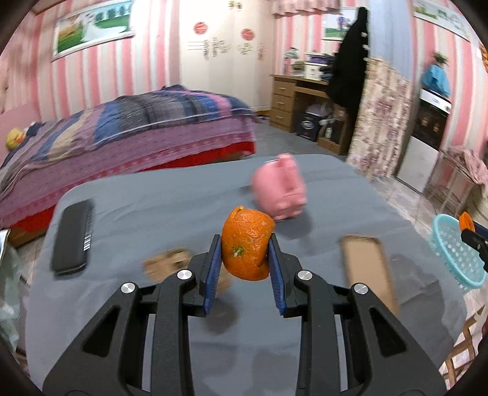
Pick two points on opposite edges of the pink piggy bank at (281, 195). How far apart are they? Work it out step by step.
True size ~ 9.1 cm
Edge pixels: (267, 161), (291, 217)
Size in pixels = sqrt((291 - 267)**2 + (217 - 161)**2) = 61 px
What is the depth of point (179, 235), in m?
0.25
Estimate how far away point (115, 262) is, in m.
0.20
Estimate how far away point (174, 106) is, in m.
0.96
